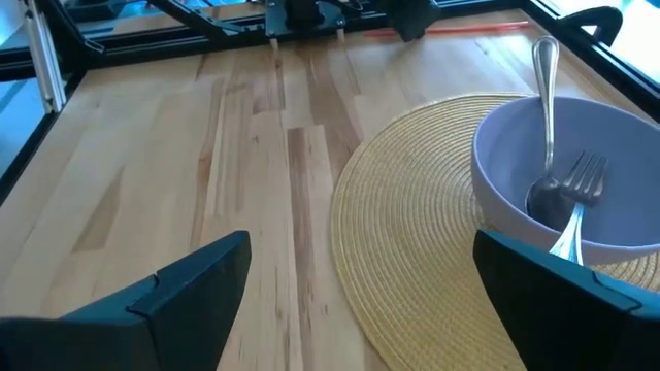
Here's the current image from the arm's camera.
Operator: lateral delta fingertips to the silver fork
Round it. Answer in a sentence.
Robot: Taken left-right from the claw, the silver fork is located 19 centimeters right.
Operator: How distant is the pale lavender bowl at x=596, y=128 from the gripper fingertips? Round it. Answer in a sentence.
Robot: The pale lavender bowl lies roughly 27 centimeters from the fingertips.
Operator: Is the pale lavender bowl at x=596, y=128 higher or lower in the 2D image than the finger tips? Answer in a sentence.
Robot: The pale lavender bowl at x=596, y=128 is higher in the 2D image.
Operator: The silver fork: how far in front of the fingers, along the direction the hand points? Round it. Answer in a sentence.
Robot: Moving straight along its axis, the tool tip reaches the level of the silver fork after 16 centimeters.
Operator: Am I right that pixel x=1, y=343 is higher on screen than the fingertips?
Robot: No.
